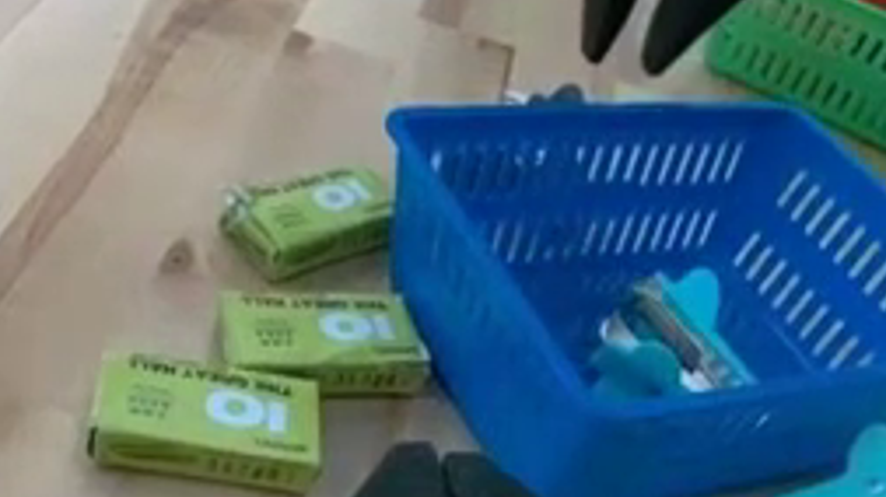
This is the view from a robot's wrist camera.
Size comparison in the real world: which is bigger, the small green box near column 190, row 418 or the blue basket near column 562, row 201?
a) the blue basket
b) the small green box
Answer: a)
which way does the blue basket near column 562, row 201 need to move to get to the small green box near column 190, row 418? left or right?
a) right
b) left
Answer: b)
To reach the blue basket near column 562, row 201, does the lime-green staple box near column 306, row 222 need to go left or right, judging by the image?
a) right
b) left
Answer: a)
